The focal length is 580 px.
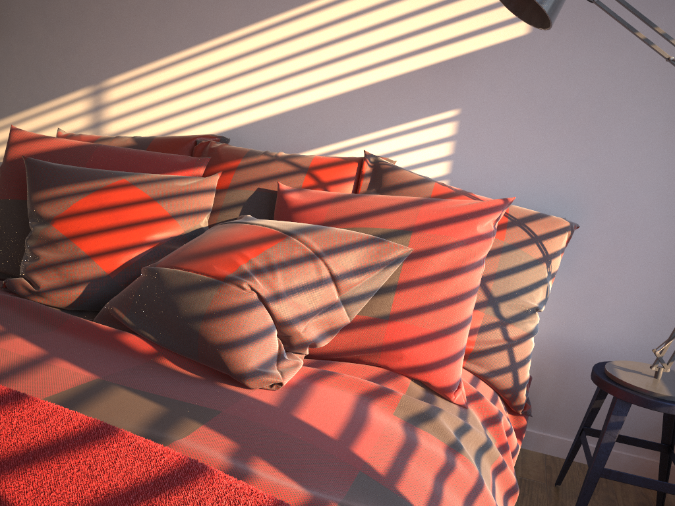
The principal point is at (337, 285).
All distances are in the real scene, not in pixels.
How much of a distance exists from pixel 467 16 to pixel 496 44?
141 mm

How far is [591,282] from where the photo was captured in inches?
81.7

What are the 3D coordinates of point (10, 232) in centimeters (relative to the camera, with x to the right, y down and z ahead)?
(-105, -17, 188)

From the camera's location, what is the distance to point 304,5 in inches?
87.3

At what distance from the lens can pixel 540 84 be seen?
2.01 meters

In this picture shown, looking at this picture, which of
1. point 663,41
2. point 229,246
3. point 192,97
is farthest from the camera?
point 192,97

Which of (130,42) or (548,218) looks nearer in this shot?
(548,218)

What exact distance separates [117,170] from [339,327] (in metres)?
1.05

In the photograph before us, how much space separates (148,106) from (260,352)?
1669 mm

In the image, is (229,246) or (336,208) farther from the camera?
(336,208)

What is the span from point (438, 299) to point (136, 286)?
0.77m

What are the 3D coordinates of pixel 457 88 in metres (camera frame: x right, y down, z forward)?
(0.43, -0.71, 2.10)

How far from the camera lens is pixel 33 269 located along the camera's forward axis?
5.40ft

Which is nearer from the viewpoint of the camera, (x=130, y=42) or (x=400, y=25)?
(x=400, y=25)

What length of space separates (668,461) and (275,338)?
139 cm

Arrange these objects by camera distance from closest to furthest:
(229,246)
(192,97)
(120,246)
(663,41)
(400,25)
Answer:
1. (229,246)
2. (120,246)
3. (663,41)
4. (400,25)
5. (192,97)

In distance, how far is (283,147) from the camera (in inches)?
92.3

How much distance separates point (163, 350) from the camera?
1.36 m

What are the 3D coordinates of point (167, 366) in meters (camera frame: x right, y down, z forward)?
(-0.38, 0.18, 1.31)

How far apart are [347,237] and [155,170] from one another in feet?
2.90

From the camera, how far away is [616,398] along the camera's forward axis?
163 cm

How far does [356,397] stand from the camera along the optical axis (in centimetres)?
130

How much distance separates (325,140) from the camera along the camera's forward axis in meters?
2.29
